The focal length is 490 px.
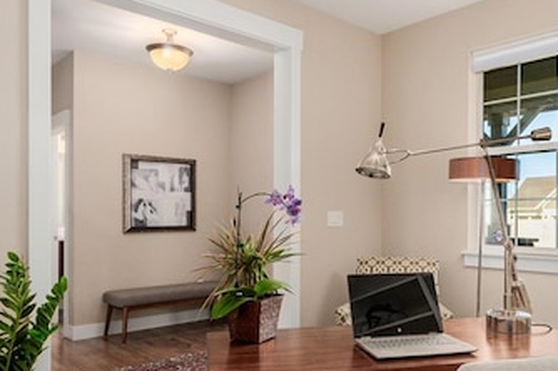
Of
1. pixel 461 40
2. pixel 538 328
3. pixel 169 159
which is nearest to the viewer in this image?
pixel 538 328

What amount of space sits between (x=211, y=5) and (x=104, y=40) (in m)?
1.84

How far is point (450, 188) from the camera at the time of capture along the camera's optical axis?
3.66 meters

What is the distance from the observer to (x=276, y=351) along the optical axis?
5.01ft

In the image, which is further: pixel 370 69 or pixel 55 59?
pixel 55 59

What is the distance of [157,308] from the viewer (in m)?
5.29

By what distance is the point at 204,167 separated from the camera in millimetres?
5799

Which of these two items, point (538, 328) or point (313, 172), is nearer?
point (538, 328)

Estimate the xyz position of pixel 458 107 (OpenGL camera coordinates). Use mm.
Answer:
(1359, 576, -3652)

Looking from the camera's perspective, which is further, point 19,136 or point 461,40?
point 461,40

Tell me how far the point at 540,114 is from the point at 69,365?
4016 mm

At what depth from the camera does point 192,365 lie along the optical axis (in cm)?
392

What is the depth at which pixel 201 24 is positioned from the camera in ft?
10.7

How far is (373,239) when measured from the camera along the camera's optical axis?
4.10 m

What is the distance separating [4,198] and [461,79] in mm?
3034

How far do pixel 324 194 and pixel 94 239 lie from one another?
249 centimetres

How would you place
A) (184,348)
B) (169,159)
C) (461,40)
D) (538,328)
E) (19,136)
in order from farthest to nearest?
1. (169,159)
2. (184,348)
3. (461,40)
4. (19,136)
5. (538,328)

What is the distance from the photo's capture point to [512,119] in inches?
137

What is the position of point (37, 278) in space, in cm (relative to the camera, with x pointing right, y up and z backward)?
(-117, -46, -251)

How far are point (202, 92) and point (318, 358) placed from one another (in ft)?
15.7

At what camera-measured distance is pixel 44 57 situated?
263 centimetres

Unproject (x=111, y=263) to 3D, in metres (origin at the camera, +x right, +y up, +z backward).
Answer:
(-1.65, -0.79, -5.06)

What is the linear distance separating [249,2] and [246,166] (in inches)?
99.9
